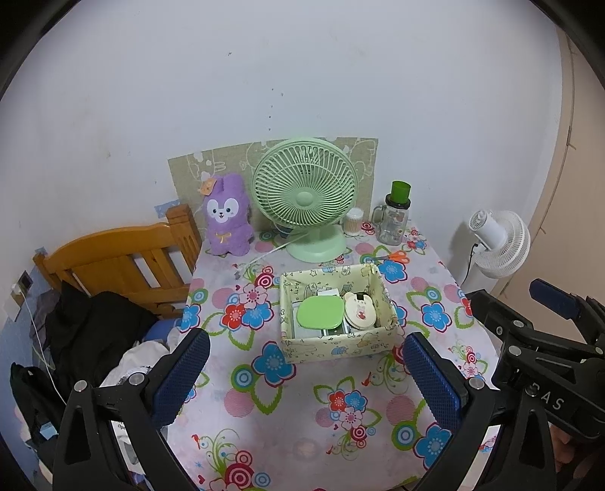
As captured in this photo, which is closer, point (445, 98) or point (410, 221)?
point (445, 98)

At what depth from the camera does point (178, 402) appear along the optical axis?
0.072m

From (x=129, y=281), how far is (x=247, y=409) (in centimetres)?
73.5

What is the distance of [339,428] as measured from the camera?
0.315m

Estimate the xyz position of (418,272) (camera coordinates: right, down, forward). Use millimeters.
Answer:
(306, 23, 571)

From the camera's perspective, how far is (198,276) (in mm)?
586

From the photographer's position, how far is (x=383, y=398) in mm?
349

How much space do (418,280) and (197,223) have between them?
0.662m

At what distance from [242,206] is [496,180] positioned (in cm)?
100.8

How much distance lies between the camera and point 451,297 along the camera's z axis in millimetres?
504

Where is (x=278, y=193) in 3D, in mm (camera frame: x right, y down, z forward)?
(-50, -135, 433)

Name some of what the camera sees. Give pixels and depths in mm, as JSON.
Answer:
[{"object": "white bear-shaped case", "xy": [360, 310], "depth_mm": 434}, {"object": "green rounded lid", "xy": [321, 311], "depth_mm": 430}]

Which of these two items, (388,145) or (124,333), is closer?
(388,145)

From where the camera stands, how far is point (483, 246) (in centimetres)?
70.3

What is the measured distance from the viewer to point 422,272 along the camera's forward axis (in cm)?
57.1

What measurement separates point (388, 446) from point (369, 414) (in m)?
0.072

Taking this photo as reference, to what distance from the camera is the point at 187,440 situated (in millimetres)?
287

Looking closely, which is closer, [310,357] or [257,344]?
[310,357]
